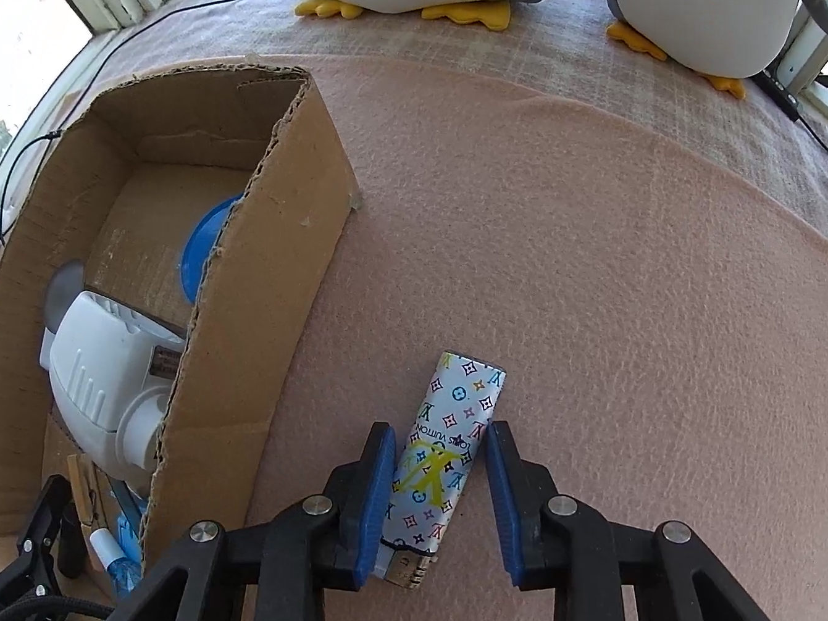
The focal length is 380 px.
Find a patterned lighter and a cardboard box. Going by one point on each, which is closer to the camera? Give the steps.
Patterned lighter: at (462, 392), depth ≈ 11.7 cm
Cardboard box: at (160, 147), depth ≈ 14.4 cm
Compare the depths: 11.7 < 14.4
Answer: patterned lighter
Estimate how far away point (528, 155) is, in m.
0.15
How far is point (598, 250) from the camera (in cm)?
13.7
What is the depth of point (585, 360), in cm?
12.9
